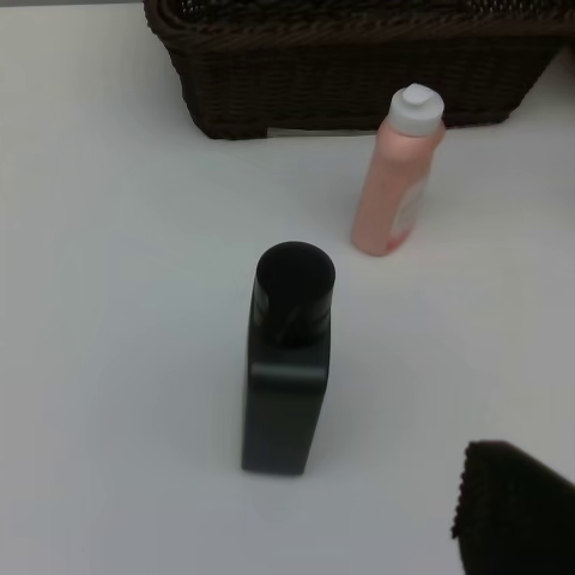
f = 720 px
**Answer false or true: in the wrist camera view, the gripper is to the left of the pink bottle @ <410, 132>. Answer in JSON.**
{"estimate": "true"}

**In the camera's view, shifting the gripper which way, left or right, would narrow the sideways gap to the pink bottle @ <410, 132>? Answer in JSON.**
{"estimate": "right"}

